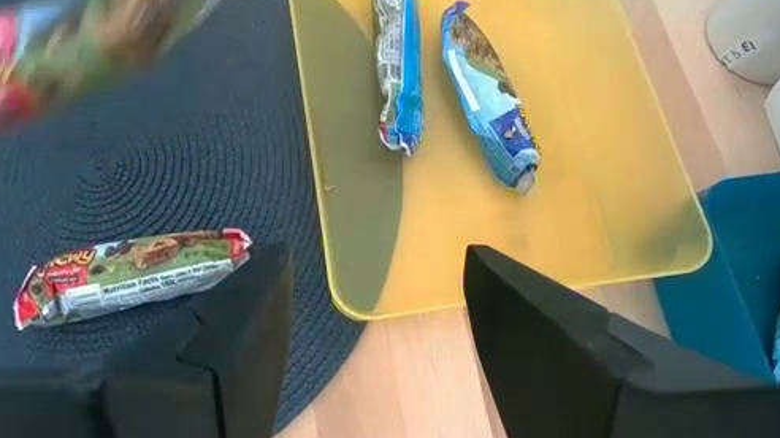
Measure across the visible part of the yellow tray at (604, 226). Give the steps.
Actual size ~ 19.3 cm
Edges: (309, 115), (643, 68)
Apparent size = sqrt((643 - 309)**2 + (115 - 68)**2) = 337 px
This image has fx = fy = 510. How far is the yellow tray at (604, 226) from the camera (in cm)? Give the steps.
Depth = focal length * actual size / apparent size = 510 * 19.3 / 337 = 29.2 cm
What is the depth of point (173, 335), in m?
0.066
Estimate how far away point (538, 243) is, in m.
0.308
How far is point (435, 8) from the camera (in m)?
0.362
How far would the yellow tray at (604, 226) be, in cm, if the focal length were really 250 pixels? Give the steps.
Depth = focal length * actual size / apparent size = 250 * 19.3 / 337 = 14.3 cm
